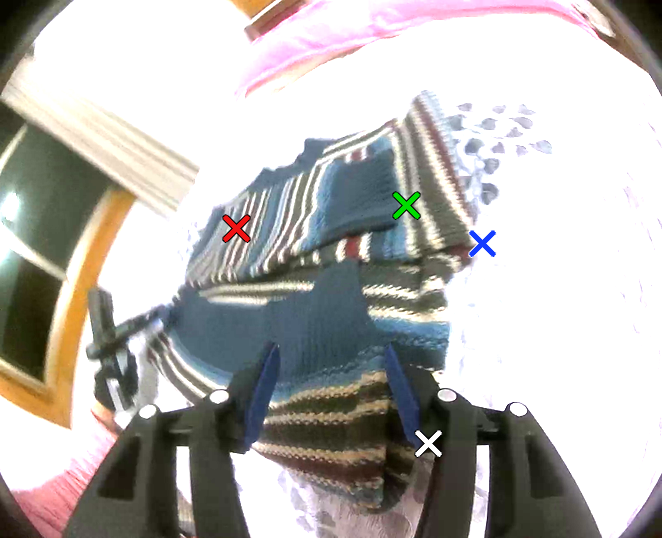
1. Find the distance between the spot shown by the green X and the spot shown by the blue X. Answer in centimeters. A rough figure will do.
Approx. 7cm.
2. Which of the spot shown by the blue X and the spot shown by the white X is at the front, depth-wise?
The spot shown by the white X.
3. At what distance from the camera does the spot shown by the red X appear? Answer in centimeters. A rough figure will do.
Approx. 39cm.
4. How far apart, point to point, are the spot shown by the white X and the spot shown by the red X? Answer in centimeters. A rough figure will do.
Approx. 40cm.
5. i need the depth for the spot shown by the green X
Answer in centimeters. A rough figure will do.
Approx. 19cm.
